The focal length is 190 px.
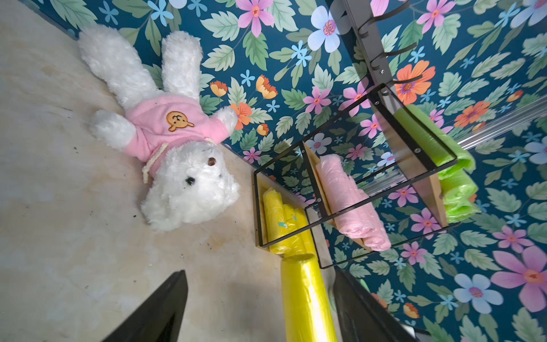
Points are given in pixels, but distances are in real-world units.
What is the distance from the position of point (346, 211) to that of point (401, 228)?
52.0 cm

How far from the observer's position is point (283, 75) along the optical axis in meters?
0.452

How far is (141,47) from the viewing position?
0.380 metres

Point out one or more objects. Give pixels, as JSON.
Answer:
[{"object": "roll", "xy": [304, 295]}]

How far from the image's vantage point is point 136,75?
29.9 cm

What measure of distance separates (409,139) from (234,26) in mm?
375

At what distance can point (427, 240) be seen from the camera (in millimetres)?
643

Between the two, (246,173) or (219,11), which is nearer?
(219,11)

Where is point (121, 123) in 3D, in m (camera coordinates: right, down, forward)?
(-0.189, -0.061, 0.253)

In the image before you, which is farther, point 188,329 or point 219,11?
point 219,11

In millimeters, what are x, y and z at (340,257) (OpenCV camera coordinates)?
(318, 331, 796)

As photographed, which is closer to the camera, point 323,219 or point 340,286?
point 340,286

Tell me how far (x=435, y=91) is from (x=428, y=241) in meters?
0.450

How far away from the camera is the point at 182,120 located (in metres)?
0.301

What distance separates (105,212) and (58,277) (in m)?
0.073

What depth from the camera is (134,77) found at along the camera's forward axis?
298mm

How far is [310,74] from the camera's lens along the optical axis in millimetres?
458

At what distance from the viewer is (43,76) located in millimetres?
257
